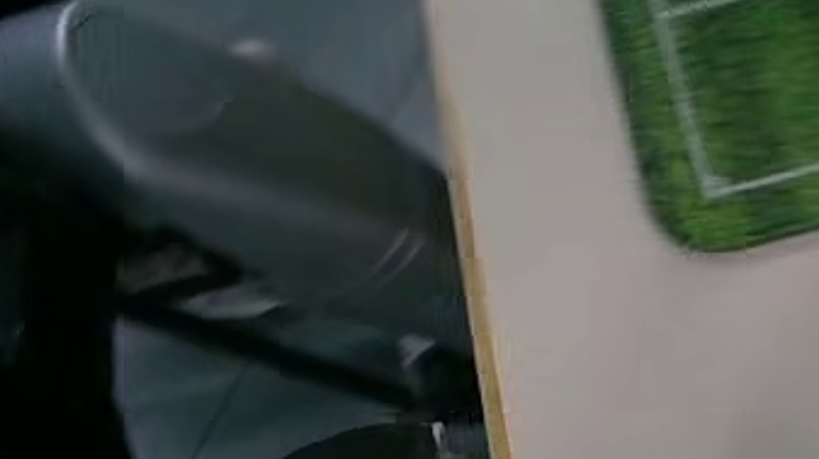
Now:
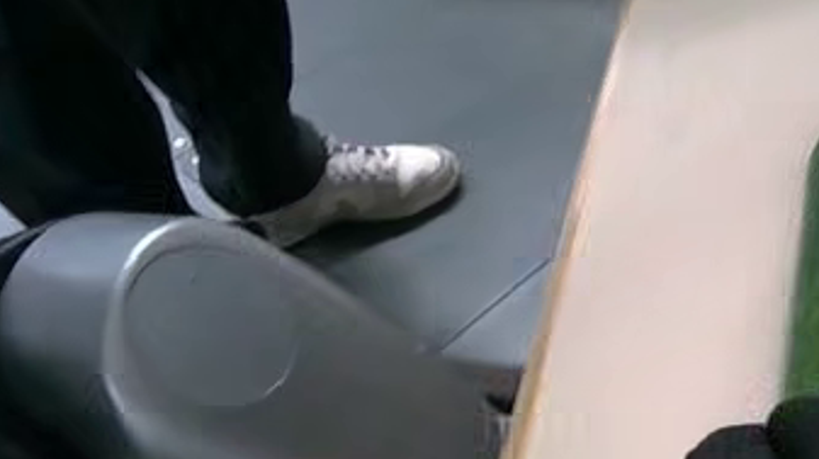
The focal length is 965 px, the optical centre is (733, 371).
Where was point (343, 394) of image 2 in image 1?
[269, 115]
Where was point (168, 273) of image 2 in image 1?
[94, 34]
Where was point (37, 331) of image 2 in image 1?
[10, 95]
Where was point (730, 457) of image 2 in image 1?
on the gripper
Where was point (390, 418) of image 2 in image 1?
[312, 132]
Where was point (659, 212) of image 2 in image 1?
out of view
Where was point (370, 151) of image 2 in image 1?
hidden
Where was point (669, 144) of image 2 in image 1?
out of view
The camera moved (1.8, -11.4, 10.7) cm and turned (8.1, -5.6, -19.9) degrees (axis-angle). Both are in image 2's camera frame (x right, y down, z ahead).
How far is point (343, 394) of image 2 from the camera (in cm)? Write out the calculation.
In image 1: (269, 115)
Lens distortion: small
Corrected for the turn = (269, 115) rotated by (-8.1, 5.6, 19.9) degrees = (475, 145)
Shift in y = 145 - 394 = -249 px
Pixels from centre = 145 - 371 = -226 px
Depth = (focal length * move down - pixels from centre * move ahead) / shift = (965 * (-11.4) - (-226) * 10.7) / (-249) = (-11001 - (-2418.2)) / (-249) = -8582.8 / (-249) = 34.5 cm
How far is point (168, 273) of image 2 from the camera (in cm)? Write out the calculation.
In image 1: (94, 34)
Lens distortion: too large to triangulate
Depth ~ 29.5 cm
